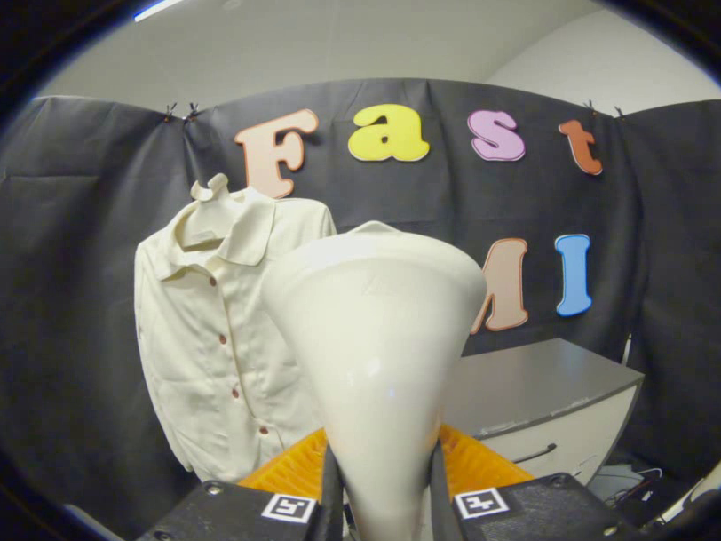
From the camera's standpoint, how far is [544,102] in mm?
657

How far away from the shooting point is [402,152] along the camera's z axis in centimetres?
69.7

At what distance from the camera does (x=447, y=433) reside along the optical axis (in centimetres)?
10.3

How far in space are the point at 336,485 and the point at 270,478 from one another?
0.078 ft

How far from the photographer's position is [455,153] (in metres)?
0.689

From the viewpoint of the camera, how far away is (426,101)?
68.3cm

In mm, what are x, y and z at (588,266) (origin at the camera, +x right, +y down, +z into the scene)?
(708, -36, 689)

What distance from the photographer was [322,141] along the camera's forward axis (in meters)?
0.709

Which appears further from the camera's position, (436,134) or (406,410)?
(436,134)

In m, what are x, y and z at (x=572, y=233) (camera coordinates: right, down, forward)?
(0.631, -0.148, 0.685)

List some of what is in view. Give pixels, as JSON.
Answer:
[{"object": "grey-topped white cabinet", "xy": [551, 396]}, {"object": "cream short-sleeved shirt", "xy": [214, 325]}, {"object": "white garment steamer", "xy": [376, 343]}]

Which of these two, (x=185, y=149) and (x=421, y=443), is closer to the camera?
(x=421, y=443)

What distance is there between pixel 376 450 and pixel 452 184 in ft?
2.411

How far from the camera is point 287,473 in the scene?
0.245 feet

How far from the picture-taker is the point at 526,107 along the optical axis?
66.4cm

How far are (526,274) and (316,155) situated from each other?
2.257 feet

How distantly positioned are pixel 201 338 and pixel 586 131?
4.122 feet
